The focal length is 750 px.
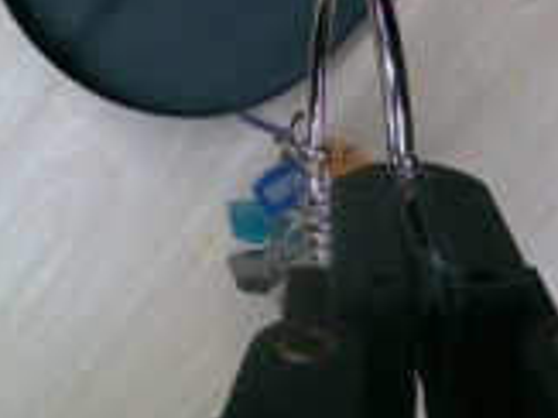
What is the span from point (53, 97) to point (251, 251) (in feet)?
0.348

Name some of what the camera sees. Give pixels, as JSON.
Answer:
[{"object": "tags", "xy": [275, 220]}, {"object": "ring", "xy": [361, 59]}]

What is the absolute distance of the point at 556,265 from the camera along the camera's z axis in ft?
1.110

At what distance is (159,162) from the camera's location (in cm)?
32.4

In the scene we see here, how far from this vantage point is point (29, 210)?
32.6 cm

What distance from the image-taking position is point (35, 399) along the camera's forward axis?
13.44 inches

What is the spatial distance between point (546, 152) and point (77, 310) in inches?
8.69

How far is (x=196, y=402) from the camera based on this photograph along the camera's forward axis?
344 mm

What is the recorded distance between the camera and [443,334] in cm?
8.1

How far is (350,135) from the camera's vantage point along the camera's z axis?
0.326m

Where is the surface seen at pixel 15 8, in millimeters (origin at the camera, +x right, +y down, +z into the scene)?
(-102, -79, 295)

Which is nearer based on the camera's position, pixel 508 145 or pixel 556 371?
pixel 556 371

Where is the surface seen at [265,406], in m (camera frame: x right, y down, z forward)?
(-0.001, 0.017, 0.064)

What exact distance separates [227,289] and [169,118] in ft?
0.261

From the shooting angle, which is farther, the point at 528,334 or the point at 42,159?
the point at 42,159

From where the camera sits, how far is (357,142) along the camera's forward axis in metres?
0.326

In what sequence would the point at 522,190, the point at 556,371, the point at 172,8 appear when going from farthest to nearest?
the point at 522,190 > the point at 172,8 > the point at 556,371

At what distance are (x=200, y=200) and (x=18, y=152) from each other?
78mm
